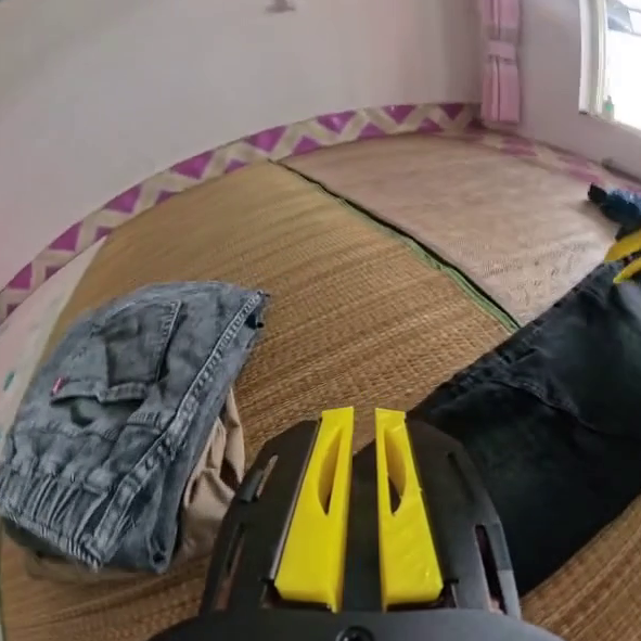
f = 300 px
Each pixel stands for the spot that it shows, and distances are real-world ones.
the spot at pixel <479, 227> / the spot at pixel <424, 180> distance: 60 centimeters.
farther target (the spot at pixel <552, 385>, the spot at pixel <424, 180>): The spot at pixel <424, 180>.
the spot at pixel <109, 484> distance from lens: 27 centimeters.
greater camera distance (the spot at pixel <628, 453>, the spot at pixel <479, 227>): The spot at pixel <479, 227>.
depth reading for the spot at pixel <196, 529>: 33 centimeters.
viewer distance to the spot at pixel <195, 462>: 40 centimeters.
